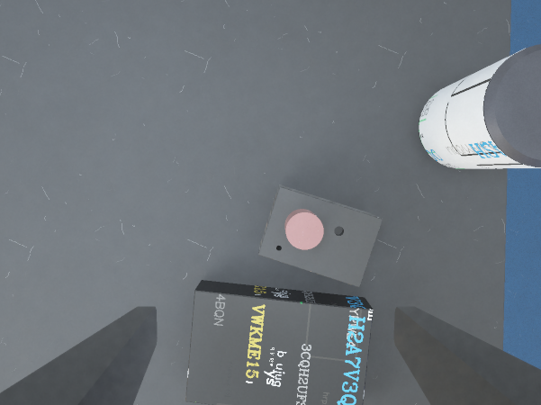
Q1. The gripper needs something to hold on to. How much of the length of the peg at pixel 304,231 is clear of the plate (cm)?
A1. 2.5

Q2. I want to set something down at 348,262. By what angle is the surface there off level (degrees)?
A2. 0

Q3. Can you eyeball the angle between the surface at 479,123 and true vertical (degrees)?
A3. 0

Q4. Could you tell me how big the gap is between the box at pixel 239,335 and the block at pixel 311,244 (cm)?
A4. 2.1

